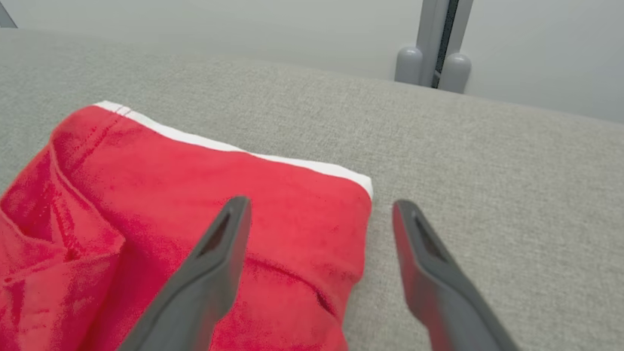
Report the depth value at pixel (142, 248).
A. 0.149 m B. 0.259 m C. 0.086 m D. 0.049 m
A.
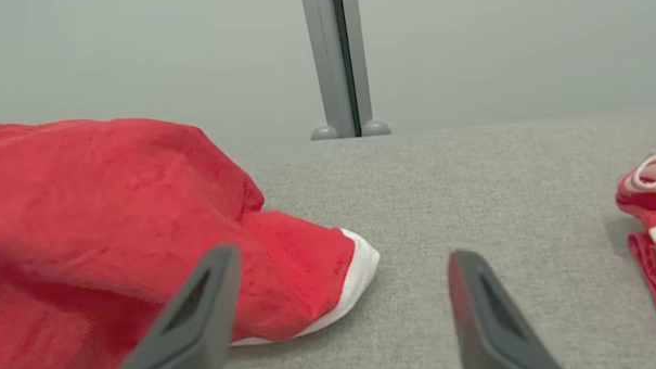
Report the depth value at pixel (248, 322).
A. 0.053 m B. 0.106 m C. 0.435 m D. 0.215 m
D.
